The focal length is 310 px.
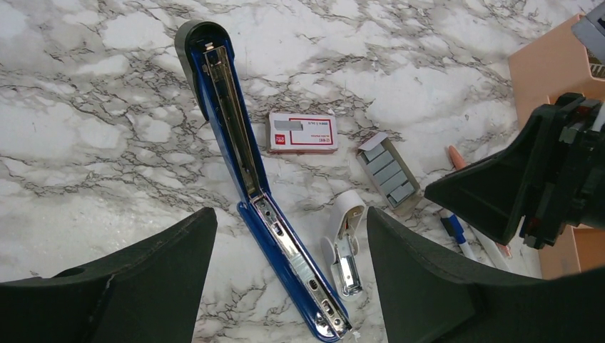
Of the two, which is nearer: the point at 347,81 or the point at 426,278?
the point at 426,278

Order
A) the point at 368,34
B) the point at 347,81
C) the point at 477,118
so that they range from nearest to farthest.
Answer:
the point at 347,81, the point at 368,34, the point at 477,118

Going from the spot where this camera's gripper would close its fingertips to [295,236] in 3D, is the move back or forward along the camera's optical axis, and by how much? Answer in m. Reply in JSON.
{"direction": "forward", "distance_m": 0.116}

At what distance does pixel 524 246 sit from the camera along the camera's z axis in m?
0.374

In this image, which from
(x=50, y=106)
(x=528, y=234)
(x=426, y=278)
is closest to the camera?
(x=426, y=278)

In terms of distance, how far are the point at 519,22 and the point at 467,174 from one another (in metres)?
0.366

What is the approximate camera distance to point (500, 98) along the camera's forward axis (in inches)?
16.28

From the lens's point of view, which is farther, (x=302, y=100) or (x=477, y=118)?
(x=477, y=118)

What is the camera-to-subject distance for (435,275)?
0.073 metres

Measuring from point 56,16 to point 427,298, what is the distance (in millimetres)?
357

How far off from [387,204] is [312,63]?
17.2 cm

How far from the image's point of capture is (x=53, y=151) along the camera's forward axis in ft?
0.810

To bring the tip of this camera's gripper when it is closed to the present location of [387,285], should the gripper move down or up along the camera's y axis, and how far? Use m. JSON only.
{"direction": "down", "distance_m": 0.022}

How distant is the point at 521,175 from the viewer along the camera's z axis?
0.215m

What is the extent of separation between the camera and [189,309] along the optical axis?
11.4 centimetres

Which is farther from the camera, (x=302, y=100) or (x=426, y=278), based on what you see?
(x=302, y=100)

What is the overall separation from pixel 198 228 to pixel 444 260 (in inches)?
3.53

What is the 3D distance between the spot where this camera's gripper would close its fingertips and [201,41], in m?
0.106

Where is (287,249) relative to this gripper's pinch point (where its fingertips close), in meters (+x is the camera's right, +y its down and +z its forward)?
(-0.008, 0.044, 0.112)

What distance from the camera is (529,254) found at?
0.374 meters

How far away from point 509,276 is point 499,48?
0.476 m

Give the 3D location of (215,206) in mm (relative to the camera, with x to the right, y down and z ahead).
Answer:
(-81, 28, 276)

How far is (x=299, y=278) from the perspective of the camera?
0.850 feet

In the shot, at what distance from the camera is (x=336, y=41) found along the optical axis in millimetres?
352

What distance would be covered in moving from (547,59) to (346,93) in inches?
10.47

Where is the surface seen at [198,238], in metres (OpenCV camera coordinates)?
(-0.043, 0.025, 0.124)

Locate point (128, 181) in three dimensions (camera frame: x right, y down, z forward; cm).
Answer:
(-14.9, 0.6, 25.9)
